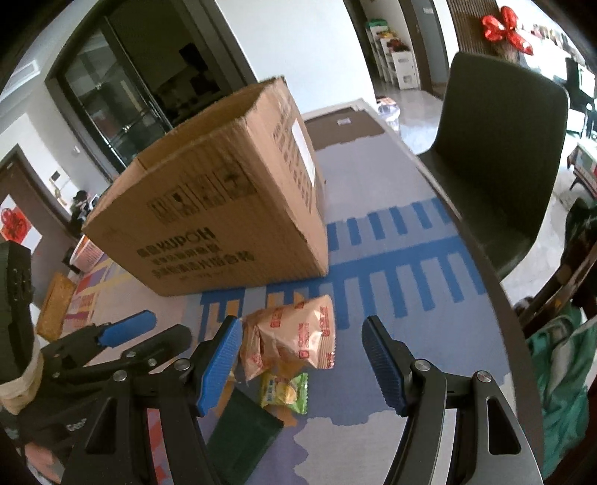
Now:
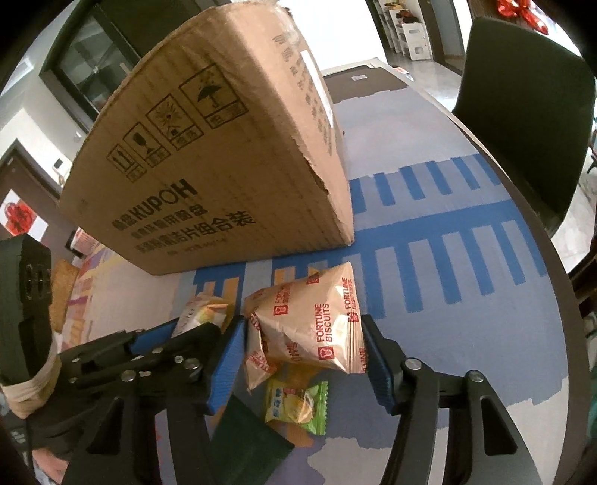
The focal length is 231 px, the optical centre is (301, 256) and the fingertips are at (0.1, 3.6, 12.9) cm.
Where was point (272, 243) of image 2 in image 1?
[267, 274]
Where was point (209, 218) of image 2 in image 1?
[222, 254]
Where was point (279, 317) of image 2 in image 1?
[274, 329]
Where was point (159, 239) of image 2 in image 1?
[176, 267]
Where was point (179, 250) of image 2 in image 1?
[190, 276]
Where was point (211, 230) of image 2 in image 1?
[221, 263]
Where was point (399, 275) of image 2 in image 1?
[361, 298]
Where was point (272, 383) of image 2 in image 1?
[266, 376]
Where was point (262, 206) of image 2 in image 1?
[262, 249]
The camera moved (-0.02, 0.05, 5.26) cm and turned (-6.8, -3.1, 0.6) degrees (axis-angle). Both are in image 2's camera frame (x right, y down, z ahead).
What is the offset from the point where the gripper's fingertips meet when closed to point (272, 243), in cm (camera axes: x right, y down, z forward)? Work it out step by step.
Match in image 1: (267, 274)
Lens distortion: small
Without the rotation = (267, 274) rotated by (6.8, 3.1, -0.6) degrees = (280, 247)
Shift in x = 280 - 272 = 8 px, too small to triangulate
Depth ~ 15.2 cm
Right of the camera = (x - centre x) * depth / focal length = (272 - 301) * 15.2 / 231 = -1.9 cm
Down from the camera = (y - centre y) * depth / focal length = (243 - 256) * 15.2 / 231 = -0.9 cm
Offset = (right, down, depth) - fingertips = (-1.9, -0.9, 15.2) - (0.1, 3.6, 12.9) = (-2.0, -4.5, 2.3) cm
Would closing now pinch that exact spot? no
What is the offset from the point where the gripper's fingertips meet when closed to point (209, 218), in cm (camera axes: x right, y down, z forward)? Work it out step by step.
Match in image 1: (222, 254)
Lens distortion: small
Without the rotation = (222, 254) rotated by (6.8, 3.1, -0.6) degrees = (235, 227)
Shift in x = 235 - 209 = 26 px
Pixels from centre = 235 - 301 = -66 px
Depth = (focal length * move right - pixels from centre * move ahead) / shift = (231 * (-0.02) - (-66) * 5.26) / 26 = (-4.62 - (-347.16)) / 26 = 342.54 / 26 = 13.2 cm
Right of the camera ~ -5.6 cm
Down from the camera ~ -2.4 cm
Offset = (right, down, depth) - fingertips = (-5.6, -2.4, 13.2) - (0.1, 3.6, 12.9) = (-5.7, -6.0, 0.3) cm
Would closing now pinch that exact spot? no
